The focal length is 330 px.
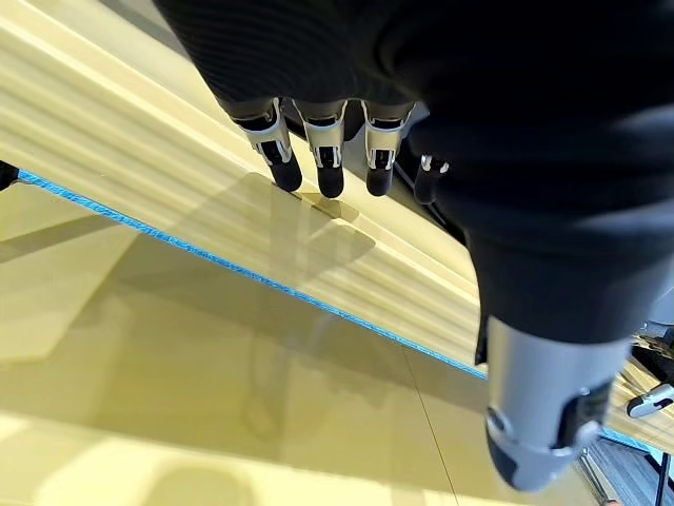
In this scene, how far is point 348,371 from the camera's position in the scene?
1.960 feet

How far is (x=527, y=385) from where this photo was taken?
0.071 m

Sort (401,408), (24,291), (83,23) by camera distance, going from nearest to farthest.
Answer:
1. (83,23)
2. (24,291)
3. (401,408)

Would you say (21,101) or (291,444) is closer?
(21,101)

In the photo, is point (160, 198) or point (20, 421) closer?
point (160, 198)

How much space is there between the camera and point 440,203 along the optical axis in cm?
6.9

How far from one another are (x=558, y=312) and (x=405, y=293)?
12.6 cm

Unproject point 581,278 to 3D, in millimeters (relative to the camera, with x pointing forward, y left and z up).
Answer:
(55, -40, -1)

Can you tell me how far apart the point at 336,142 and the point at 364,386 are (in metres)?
0.520

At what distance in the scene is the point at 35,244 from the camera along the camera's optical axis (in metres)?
0.431

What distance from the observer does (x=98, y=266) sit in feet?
1.515

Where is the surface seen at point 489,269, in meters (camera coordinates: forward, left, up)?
(0.066, -0.029, 0.001)

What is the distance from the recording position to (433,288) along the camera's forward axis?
18.7 cm

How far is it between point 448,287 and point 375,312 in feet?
0.143

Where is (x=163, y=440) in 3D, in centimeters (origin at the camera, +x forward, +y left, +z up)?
(35.8, 19.5, -18.2)

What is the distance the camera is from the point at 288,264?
0.167m

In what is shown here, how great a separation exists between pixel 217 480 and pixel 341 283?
1.039 feet

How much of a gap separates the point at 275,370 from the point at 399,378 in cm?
28.1

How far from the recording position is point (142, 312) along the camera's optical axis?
450 millimetres

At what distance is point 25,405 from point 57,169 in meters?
0.308

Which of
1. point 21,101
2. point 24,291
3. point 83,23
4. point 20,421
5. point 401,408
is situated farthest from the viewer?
point 401,408

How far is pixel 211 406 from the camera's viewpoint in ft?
1.354

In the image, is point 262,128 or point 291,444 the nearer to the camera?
point 262,128
